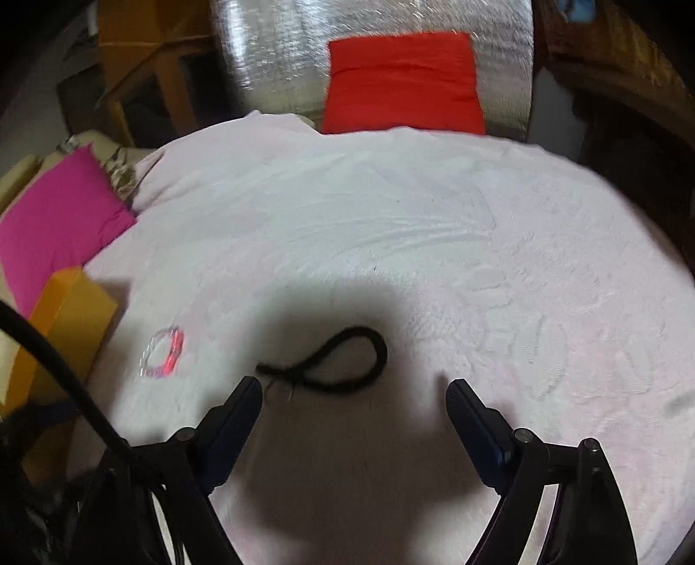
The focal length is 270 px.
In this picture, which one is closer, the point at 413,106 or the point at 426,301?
the point at 426,301

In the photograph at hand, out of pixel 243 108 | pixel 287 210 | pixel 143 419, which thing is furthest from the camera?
pixel 243 108

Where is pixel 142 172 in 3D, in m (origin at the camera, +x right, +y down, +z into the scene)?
(-0.494, -0.316, 0.425)

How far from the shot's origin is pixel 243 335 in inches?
6.47

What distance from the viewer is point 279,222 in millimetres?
242

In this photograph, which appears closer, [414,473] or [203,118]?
[414,473]

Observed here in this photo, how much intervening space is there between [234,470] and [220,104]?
1068mm

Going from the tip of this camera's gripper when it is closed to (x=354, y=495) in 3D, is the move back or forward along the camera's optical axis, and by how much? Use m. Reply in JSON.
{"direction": "back", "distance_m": 0.030}

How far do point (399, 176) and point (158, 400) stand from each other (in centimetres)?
31.6

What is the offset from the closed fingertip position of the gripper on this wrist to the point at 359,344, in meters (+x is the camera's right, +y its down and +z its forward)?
(0.003, -0.015, 0.019)

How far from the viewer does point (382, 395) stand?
129 millimetres

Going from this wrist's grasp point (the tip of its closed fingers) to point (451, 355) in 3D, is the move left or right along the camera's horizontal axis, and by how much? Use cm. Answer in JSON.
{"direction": "right", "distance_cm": 5.3}

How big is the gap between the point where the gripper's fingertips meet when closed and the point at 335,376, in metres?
0.01

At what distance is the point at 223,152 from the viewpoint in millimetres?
424

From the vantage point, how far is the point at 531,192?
239 mm

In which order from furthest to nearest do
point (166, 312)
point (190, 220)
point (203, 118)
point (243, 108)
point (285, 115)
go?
point (243, 108) → point (203, 118) → point (285, 115) → point (190, 220) → point (166, 312)

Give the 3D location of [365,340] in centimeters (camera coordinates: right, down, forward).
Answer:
(0.8, 1.9, 14.9)

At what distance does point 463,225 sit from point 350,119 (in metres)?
0.49

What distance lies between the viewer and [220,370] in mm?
150

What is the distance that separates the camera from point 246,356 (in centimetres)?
15.4

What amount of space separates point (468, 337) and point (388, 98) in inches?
23.96

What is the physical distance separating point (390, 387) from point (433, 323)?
4.6cm

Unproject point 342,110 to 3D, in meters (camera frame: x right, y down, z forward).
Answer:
(-0.021, -0.470, 0.518)

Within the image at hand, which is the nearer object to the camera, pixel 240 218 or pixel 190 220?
pixel 240 218

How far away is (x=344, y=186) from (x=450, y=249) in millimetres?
149

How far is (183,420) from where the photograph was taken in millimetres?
131

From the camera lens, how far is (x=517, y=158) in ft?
1.03
